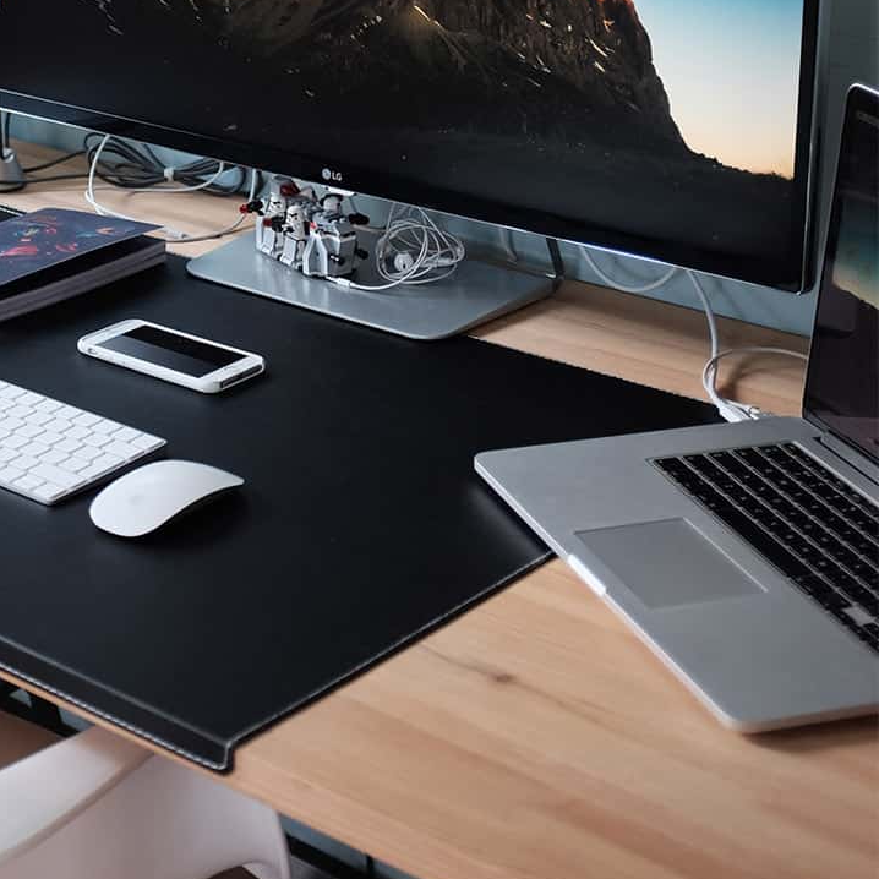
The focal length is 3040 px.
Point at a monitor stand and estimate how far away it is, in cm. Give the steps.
Location: (388, 307)
Edge pixels: (190, 272), (551, 294)
Span in pixels = sqrt((551 - 190)^2 + (294 - 272)^2) = 362 px
True span ≈ 28.6 cm
Depth = focal length * true span / span in pixels = 3040 * 28.6 / 362 = 240.2 cm
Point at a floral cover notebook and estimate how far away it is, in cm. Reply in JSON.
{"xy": [18, 263], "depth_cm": 243.5}
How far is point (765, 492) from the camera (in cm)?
201.3
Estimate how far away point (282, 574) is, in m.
1.988
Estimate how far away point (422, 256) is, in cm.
244.5
